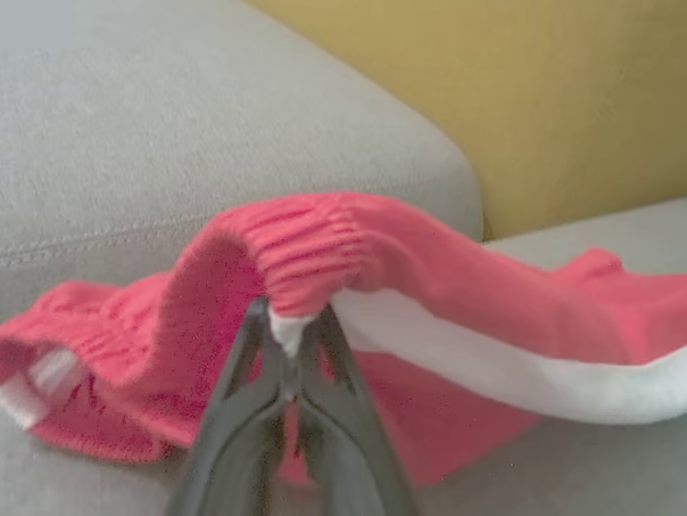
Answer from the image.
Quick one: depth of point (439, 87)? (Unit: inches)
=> It's roughly 24.6in from the lens.
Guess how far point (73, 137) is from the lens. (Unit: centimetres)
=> About 38.6cm from the camera.
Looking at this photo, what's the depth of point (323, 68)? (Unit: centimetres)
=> Its depth is about 63.4cm.
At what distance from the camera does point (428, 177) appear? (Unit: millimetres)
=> 503mm from the camera.
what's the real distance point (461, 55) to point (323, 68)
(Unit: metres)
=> Close to 0.150m.
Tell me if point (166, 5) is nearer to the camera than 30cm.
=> No
